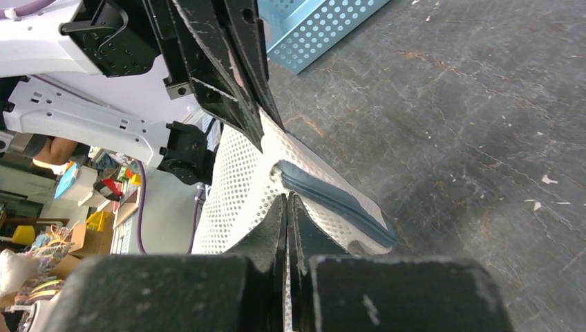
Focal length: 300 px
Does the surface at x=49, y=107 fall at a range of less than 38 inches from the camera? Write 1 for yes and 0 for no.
1

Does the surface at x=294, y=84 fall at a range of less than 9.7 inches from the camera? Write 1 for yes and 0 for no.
0

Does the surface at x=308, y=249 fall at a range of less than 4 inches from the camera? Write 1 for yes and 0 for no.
1

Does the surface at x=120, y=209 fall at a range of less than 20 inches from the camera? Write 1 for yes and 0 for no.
0

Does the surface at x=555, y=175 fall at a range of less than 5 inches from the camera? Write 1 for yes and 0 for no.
0

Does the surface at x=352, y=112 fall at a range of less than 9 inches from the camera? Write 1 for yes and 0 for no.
0

